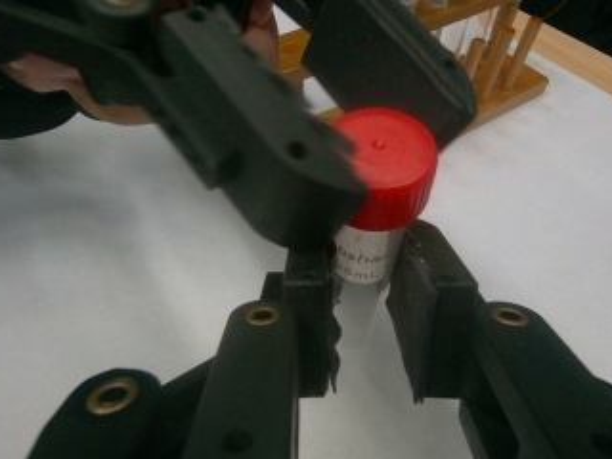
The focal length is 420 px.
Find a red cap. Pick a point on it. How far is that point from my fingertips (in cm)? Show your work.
Where the fingertips would meet: at (353, 253), depth ≈ 11.2 cm
Red cap: at (393, 159), depth ≈ 7.7 cm
Forward = object depth - fingertip depth = 7.7 - 11.2 = -3.5 cm
Right of the fingertips ≈ 0.5 cm
Down from the fingertips ≈ -1.9 cm
Distance = √(forward² + right² + down²) = √((-3.5)² + 0.5² + (-1.9)²) = 4.0 cm
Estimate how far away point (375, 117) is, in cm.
8.3
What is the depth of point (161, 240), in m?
0.258
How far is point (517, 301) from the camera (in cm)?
23.6
